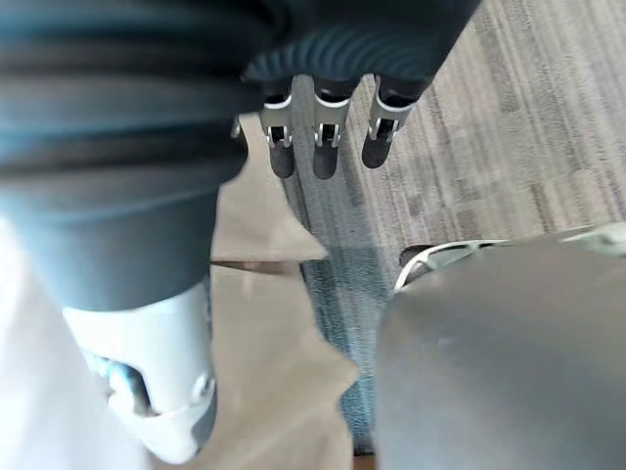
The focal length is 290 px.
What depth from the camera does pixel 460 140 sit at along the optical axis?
1.804ft

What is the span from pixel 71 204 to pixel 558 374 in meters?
0.154

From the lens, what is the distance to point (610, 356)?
0.339 feet

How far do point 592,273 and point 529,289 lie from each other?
2.9 cm

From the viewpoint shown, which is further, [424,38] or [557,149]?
[557,149]

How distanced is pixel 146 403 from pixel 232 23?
0.084 m

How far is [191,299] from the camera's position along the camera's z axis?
0.218 ft

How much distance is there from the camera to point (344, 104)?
5.15 inches

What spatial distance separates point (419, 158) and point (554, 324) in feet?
1.647

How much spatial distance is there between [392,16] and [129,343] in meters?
0.088

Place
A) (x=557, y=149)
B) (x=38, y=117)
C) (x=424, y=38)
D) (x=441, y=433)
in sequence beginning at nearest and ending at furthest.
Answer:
(x=38, y=117) < (x=424, y=38) < (x=441, y=433) < (x=557, y=149)

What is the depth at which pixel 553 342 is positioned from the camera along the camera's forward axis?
0.119 metres

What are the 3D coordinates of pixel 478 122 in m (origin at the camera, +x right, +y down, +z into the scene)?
(0.319, -0.227, 0.542)

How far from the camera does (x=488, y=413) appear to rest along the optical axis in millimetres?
111

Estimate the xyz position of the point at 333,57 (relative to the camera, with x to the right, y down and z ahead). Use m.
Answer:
(0.006, -0.042, 0.066)

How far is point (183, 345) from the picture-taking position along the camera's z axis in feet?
0.228

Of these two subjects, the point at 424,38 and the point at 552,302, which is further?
the point at 552,302

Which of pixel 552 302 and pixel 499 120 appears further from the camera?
pixel 499 120

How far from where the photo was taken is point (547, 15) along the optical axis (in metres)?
0.514

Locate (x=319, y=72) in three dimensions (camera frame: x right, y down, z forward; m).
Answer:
(0.003, -0.042, 0.071)

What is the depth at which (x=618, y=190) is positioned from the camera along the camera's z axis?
0.472m

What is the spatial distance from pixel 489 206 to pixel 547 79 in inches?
9.41

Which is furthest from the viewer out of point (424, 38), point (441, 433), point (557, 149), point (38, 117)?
point (557, 149)
